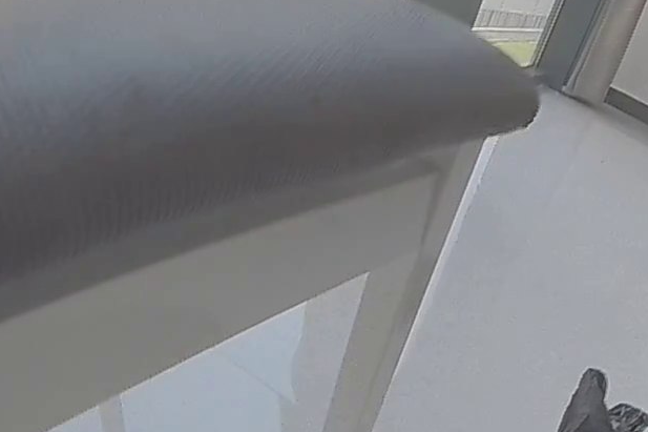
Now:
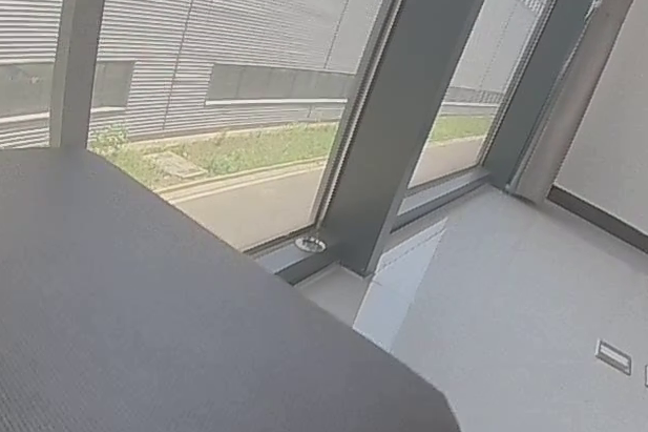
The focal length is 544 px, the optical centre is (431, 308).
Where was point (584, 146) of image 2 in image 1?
[642, 45]
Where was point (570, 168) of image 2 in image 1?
[628, 69]
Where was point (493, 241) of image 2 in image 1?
[552, 134]
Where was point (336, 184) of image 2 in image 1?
hidden
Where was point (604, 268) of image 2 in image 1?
out of view
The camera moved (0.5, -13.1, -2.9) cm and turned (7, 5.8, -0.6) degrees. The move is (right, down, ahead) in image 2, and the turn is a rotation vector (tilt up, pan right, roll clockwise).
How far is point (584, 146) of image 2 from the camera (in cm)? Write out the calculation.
In image 1: (642, 45)
Lens distortion: too large to triangulate
Depth: about 267.8 cm
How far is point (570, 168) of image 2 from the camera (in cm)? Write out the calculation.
In image 1: (628, 69)
Lens distortion: too large to triangulate
Depth: about 274.3 cm
